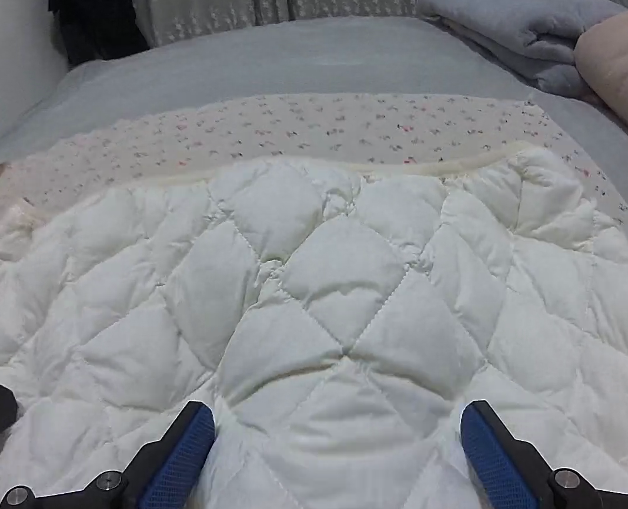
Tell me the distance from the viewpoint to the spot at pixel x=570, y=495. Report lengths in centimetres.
Maybe 5.1 cm.

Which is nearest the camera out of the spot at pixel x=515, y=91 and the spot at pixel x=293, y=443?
The spot at pixel x=293, y=443 is in front.

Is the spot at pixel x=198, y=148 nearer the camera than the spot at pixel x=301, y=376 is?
no

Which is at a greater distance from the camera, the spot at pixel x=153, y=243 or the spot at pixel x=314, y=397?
The spot at pixel x=153, y=243 is farther.

